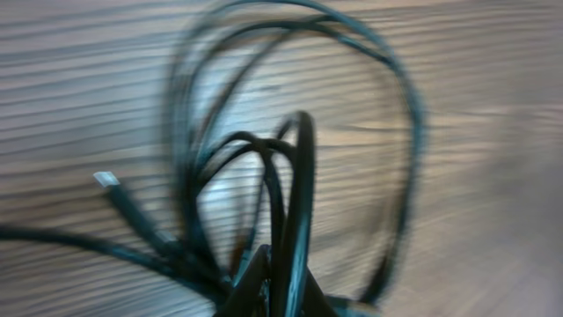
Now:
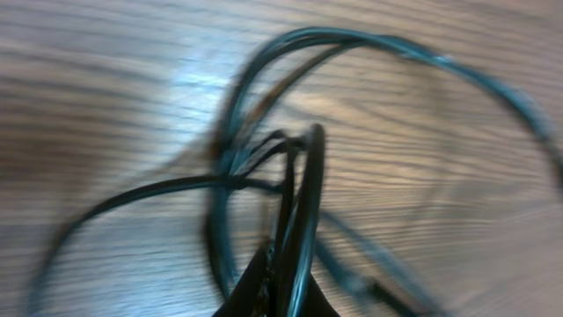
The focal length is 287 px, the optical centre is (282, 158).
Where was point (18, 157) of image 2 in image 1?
[70, 251]
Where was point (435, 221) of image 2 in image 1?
[449, 211]
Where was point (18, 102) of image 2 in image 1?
[62, 206]
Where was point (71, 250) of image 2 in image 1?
out of view
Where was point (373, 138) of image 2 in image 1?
[367, 152]
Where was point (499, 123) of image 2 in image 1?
[486, 103]
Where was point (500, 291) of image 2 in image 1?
[541, 263]
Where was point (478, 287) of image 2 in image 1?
[514, 265]
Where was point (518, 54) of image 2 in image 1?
[485, 36]
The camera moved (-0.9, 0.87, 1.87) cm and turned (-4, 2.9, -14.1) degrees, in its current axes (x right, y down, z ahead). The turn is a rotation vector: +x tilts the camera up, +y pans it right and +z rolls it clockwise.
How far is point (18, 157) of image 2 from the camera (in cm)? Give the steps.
Same point in image 1: (70, 251)
Lens distortion: small
Without the rotation = (70, 251) rotated by (4, -2.9, 14.1) degrees = (35, 176)
Shift in y = 176 - 157 = 19 px
Pixels from centre = 176 - 158 = 18 px
Depth = (focal length * move down - pixels from centre * move ahead) / shift = (287 * 0.87 - 18 * 1.87) / 19 = (249.69 - 33.66) / 19 = 216.03 / 19 = 11.4 cm
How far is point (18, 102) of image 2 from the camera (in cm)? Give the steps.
Same point in image 1: (62, 206)
Lens distortion: small
Without the rotation = (62, 206) rotated by (4, -2.9, 14.1) degrees = (36, 129)
Shift in y = 129 - 102 = 27 px
Pixels from centre = 129 - 158 = -29 px
Depth = (focal length * move down - pixels from centre * move ahead) / shift = (287 * 0.87 - (-29) * 1.87) / 27 = (249.69 - (-54.23)) / 27 = 303.92 / 27 = 11.3 cm
